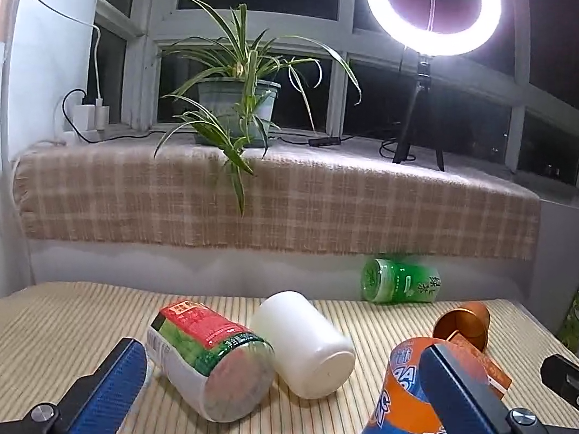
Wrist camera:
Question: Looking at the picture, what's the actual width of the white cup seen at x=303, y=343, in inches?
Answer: It measures about 3 in.

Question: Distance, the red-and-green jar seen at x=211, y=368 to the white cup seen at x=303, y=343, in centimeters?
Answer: They're about 9 cm apart.

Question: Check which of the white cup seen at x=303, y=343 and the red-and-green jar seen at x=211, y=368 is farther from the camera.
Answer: That's the white cup.

